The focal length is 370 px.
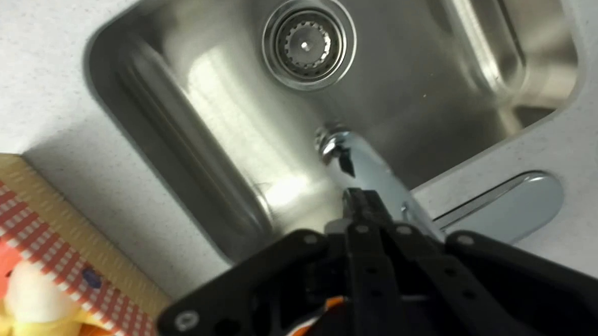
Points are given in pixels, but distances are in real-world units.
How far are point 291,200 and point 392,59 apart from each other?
0.225 m

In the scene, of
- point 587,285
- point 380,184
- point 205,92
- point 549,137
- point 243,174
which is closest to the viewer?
point 587,285

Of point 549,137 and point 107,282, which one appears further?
point 549,137

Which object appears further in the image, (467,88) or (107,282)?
(467,88)

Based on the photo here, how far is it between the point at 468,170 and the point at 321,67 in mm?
222

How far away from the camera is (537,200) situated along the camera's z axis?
358 mm

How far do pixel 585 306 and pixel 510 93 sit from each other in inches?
16.38

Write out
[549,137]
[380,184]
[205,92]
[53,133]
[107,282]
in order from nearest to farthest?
[380,184] < [107,282] < [53,133] < [549,137] < [205,92]

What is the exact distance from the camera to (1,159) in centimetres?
28.6

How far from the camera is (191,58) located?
1.453 feet

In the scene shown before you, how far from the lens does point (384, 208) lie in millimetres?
147

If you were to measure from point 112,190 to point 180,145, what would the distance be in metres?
0.123

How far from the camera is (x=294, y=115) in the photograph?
484 millimetres

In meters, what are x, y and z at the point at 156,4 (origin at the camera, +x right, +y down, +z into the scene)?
(-0.158, -0.182, 0.409)

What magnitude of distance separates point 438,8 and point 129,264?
0.442 metres

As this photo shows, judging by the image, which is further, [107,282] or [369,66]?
[369,66]

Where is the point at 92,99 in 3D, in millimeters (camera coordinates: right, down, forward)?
(-173, -58, 307)

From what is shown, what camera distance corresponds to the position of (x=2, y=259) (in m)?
0.296

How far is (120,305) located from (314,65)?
343mm

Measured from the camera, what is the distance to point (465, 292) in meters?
0.091

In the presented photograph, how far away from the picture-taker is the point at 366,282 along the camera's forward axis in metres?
0.093

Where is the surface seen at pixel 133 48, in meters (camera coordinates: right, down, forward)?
(-0.183, -0.133, 0.407)

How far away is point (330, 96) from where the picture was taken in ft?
1.577
